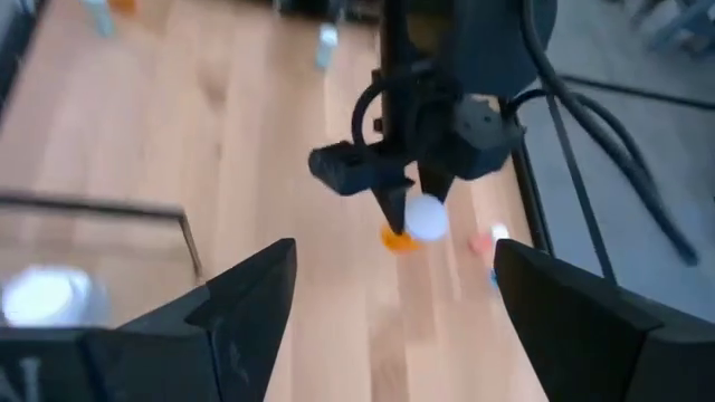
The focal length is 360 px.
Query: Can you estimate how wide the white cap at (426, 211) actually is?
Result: around 42 mm
